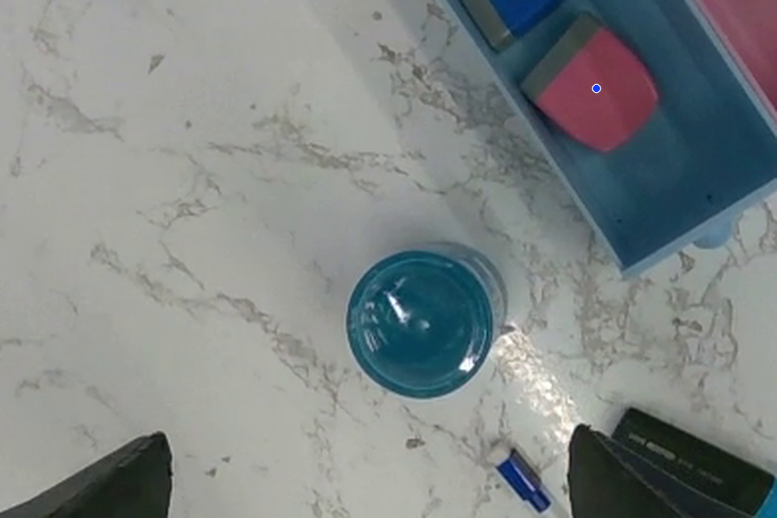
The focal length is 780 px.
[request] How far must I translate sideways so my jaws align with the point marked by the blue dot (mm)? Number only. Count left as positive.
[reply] -99
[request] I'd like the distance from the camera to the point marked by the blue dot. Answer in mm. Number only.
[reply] 338
